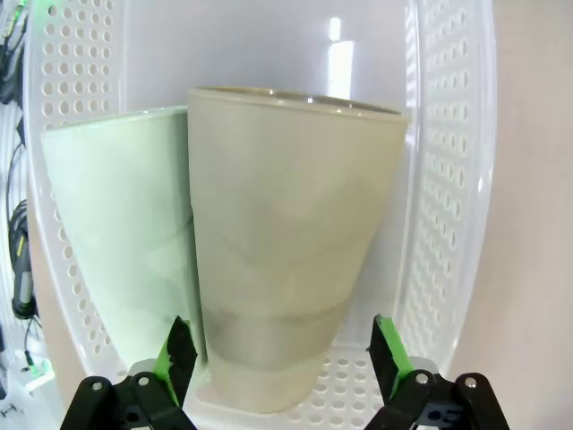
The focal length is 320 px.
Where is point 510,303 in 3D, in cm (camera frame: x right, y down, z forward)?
(15.5, 5.3, 18.4)

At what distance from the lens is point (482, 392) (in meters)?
0.07

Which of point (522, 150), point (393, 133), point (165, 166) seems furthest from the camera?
point (522, 150)

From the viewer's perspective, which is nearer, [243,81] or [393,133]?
[393,133]

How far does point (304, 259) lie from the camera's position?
0.11m

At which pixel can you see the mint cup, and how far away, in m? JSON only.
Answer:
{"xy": [117, 243], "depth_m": 0.122}

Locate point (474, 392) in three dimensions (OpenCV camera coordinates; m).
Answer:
(0.055, 0.049, 0.076)

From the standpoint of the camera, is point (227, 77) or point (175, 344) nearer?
point (175, 344)

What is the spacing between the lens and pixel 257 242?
0.352 feet

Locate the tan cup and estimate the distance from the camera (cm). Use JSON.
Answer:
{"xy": [286, 252], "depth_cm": 10.9}

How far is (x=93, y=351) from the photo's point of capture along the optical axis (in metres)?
0.18

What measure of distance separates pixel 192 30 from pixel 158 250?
16.9 centimetres

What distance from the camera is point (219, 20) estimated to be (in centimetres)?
19.6

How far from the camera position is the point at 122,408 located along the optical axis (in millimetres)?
80

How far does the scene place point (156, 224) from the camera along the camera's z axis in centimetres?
12.5

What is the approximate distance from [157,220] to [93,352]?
128 mm

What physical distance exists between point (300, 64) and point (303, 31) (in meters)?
0.02

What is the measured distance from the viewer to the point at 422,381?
8.7 cm

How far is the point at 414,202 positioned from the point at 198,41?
184 millimetres
